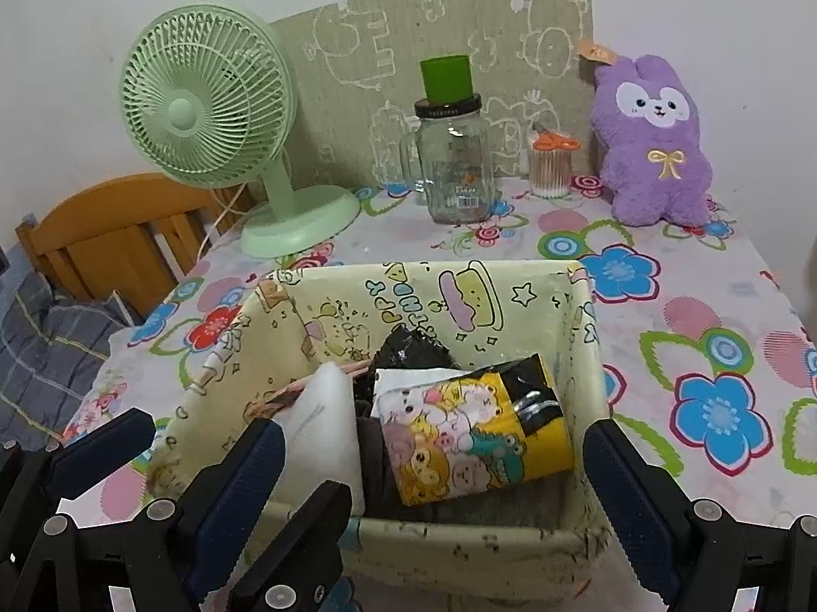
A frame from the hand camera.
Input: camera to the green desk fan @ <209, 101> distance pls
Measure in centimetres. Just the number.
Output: 31.9
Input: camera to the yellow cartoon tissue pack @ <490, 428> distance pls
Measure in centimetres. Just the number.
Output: 16.3
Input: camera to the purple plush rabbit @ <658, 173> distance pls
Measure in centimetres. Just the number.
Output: 37.8
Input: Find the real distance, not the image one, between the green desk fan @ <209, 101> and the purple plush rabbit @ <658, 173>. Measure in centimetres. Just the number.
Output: 46.2
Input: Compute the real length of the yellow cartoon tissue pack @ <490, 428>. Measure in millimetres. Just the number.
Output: 74
